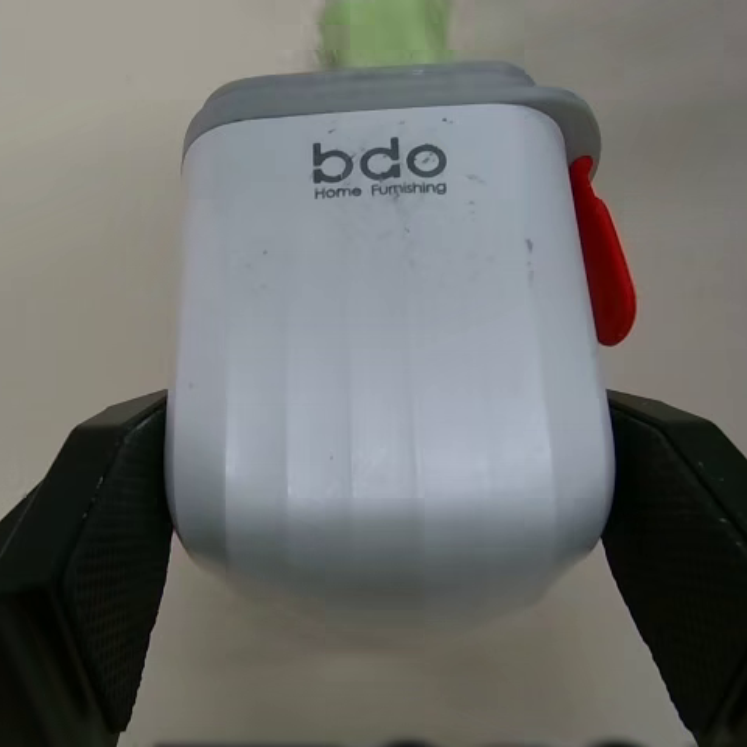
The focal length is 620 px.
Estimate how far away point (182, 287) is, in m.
0.088
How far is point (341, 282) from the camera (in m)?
0.082
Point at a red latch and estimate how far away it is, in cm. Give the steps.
Location: (599, 257)
Opposite edges: (588, 158), (620, 342)
Apparent size = sqrt((620 - 588)^2 + (342 - 158)^2) = 187 px
Actual size ≈ 3.1 cm
Distance from the camera = focal length * actual size / apparent size = 620 * 3.1 / 187 = 10.3 cm
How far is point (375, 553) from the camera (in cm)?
7.1
